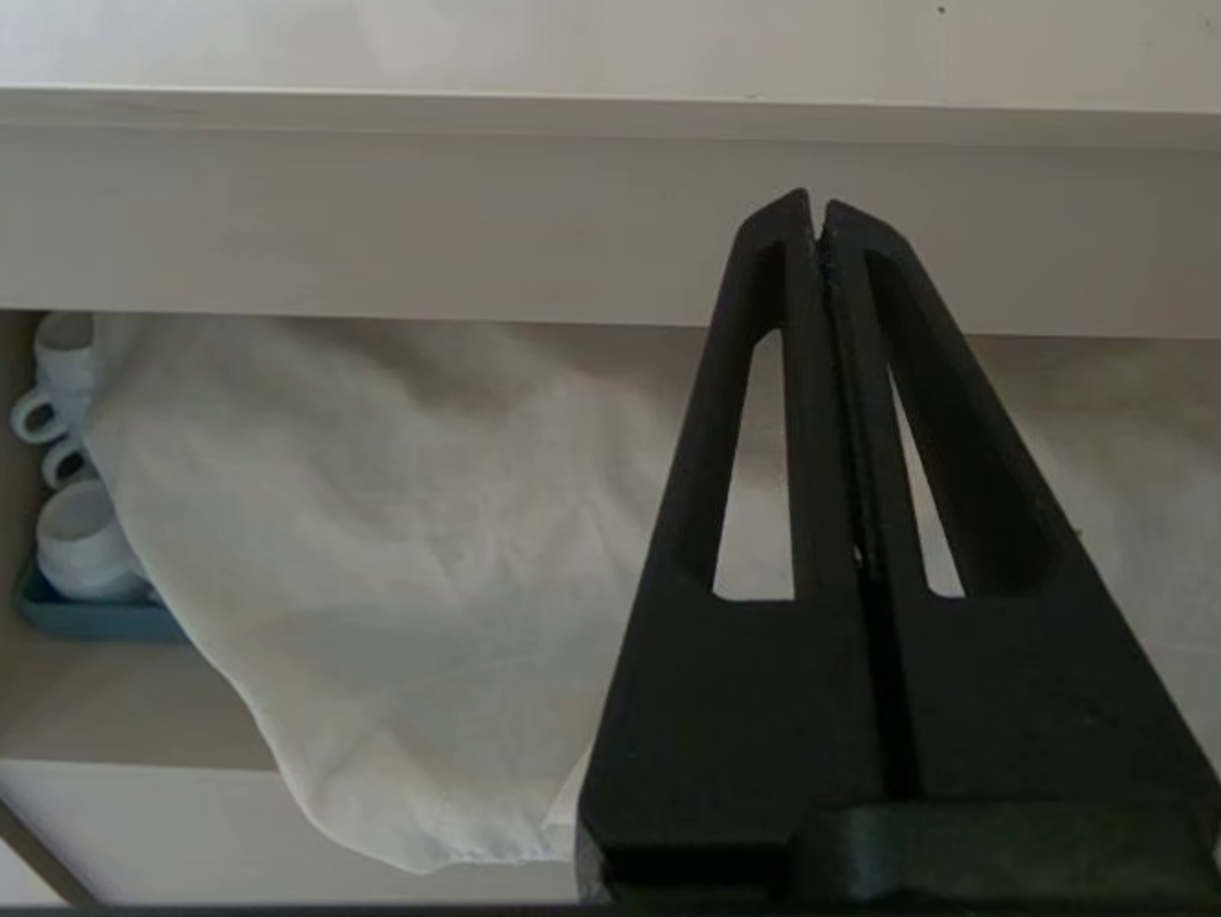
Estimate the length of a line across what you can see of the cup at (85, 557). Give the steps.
True size ≈ 7.3 cm
Edges: (57, 493), (105, 600)
Size in the image = √((105 − 57)² + (600 − 493)²) = 117 px
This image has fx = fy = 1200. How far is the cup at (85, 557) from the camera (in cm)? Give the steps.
Depth = focal length × true size / size in the image = 1200 × 7.3 / 117 = 74.9 cm
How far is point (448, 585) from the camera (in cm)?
69.2
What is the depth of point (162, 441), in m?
0.689
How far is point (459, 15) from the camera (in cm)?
39.9
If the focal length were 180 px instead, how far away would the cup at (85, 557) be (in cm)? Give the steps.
Depth = focal length × true size / size in the image = 180 × 7.3 / 117 = 11.2 cm
